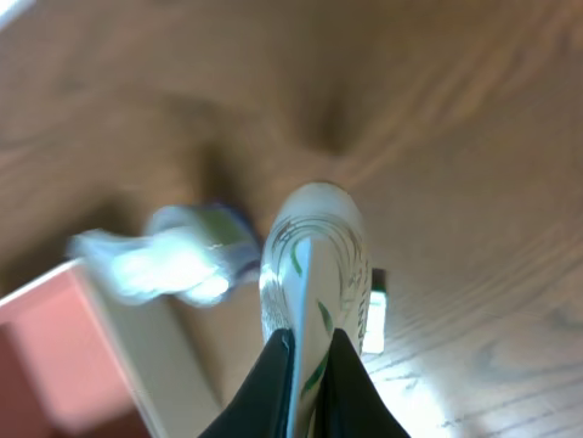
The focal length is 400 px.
How distant is the spot at pixel (326, 127) from the spot at pixel (69, 403) (centimeters)? Round it.
about 40 cm
camera to the spot at pixel (419, 140) distance pls
In centimeters, please. Round it.
about 34 cm
Judging from the image, how far is the spot at pixel (429, 177) from the spot at pixel (249, 279) (centimeters)? Round it.
about 18 cm
Quick one: the spot at pixel (218, 222) or the spot at pixel (69, 403), which is farther out from the camera?
the spot at pixel (69, 403)
Could you estimate how far the spot at pixel (326, 127) is from the camera (centimeters)? Round it.
about 36 cm
Could you tell me how far apart the spot at pixel (419, 140) and the spot at pixel (562, 237) really are (centimeters)? Round it.
about 15 cm
From where this photo was taken, how far away is the spot at pixel (429, 177) (centimeters)? Round it.
about 34 cm
What's the depth of the spot at pixel (562, 237) in this frame (centimeters)? Round it.
about 32 cm
